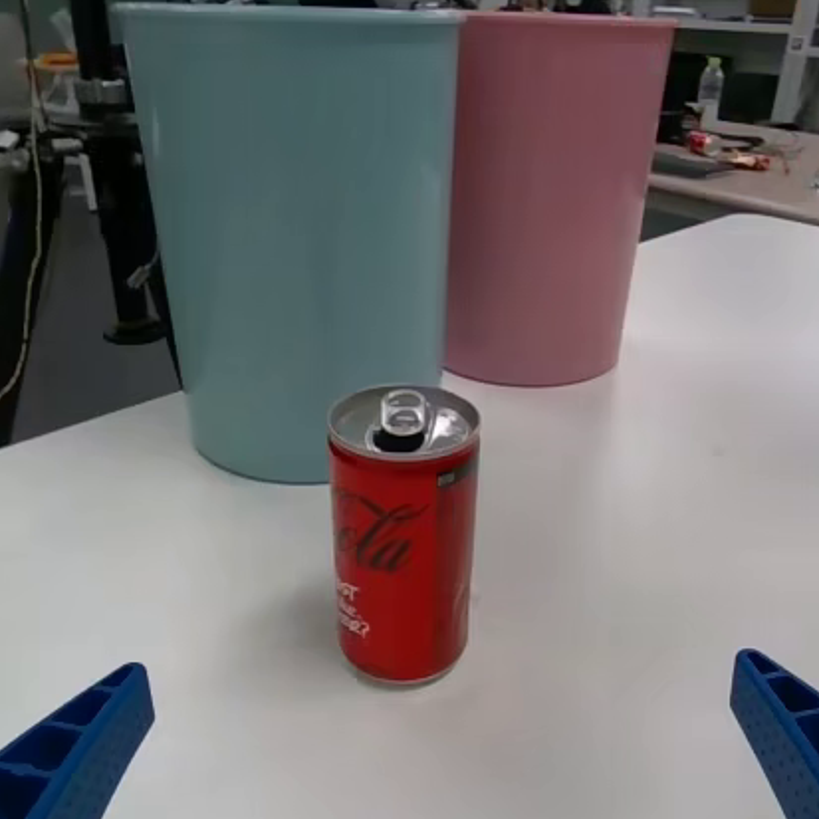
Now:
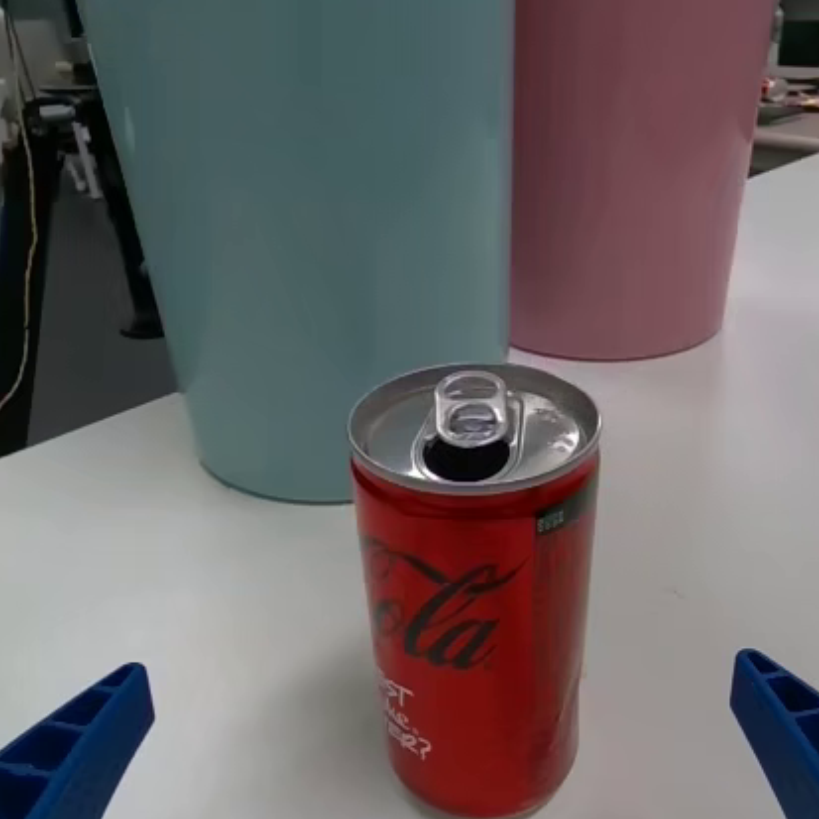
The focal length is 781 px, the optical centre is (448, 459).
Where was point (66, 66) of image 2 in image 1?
[75, 103]
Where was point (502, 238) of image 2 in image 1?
[439, 292]
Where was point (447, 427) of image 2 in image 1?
[388, 423]
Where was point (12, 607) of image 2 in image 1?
[59, 547]
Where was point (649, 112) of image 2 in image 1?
[556, 199]
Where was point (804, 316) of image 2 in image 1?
[682, 358]
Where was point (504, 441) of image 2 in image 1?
[422, 432]
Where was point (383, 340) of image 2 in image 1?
[347, 363]
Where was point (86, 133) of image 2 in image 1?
[88, 160]
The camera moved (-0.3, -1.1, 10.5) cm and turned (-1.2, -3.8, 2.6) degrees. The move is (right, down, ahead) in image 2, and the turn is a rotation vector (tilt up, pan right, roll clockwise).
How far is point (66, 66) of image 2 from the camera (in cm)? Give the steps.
Same point in image 1: (75, 103)
Lens distortion: small
Without the rotation = (75, 103) rotated by (1.2, 3.8, -2.6) degrees = (118, 110)
Shift in x = 118 - 66 = 52 px
Pixels from centre = 118 - 448 = -330 px
Depth = (focal length × move right - pixels from centre × move ahead) / shift = (781 × (-0.3) - (-330) × 10.5) / 52 = (-234.3 - (-3465)) / 52 = 3230.7 / 52 = 62.1 cm
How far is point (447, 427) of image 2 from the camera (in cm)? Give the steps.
Same point in image 1: (388, 423)
Lens distortion: small
Without the rotation = (388, 423) rotated by (1.2, 3.8, -2.6) degrees = (438, 408)
Shift in y = 408 - 427 = -19 px
Pixels from centre = 408 - 459 = -51 px
Depth = (focal length × move down - pixels from centre × move ahead) / shift = (781 × (-1.1) - (-51) × 10.5) / (-19) = (-859.1 - (-535.5)) / (-19) = -323.6 / (-19) = 17.0 cm
